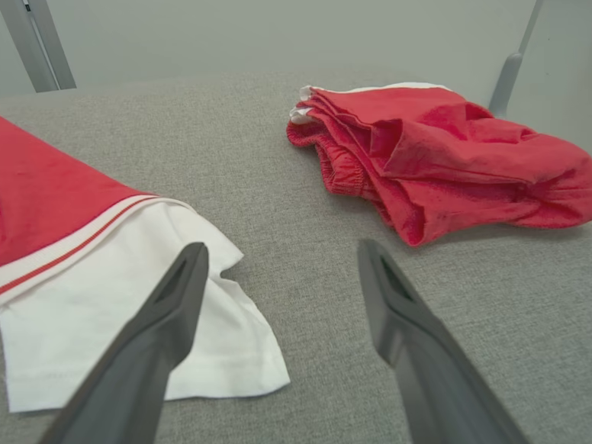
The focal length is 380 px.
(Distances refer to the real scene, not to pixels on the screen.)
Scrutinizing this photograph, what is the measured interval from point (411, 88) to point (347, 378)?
243mm

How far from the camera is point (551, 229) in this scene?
246 mm

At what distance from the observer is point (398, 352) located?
3.25 inches

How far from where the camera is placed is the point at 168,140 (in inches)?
11.75

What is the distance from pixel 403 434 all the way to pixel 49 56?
0.795 metres

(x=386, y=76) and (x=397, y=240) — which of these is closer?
(x=397, y=240)

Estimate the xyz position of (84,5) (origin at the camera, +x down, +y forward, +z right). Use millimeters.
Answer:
(-372, 616, -363)

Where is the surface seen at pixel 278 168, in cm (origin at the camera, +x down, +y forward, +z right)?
(-3.8, 27.4, -1.2)

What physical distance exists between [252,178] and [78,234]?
0.385 ft

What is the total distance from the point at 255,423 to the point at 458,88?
946mm

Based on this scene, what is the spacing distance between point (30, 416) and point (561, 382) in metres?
0.235

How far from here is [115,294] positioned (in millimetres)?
174

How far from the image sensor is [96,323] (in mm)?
169

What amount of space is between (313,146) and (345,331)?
0.159 metres

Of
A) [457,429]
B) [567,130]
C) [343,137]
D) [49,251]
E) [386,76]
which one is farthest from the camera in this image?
[567,130]

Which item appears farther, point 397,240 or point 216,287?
point 397,240

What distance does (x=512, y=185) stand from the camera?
8.90 inches

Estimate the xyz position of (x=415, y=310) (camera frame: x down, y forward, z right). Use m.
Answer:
(0.019, 0.084, 0.026)

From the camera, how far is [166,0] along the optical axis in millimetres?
644

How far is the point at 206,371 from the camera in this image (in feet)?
0.539

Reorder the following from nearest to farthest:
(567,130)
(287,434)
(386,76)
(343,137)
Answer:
(287,434)
(343,137)
(386,76)
(567,130)

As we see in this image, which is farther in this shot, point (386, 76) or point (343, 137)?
point (386, 76)

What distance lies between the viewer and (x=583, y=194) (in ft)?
0.744
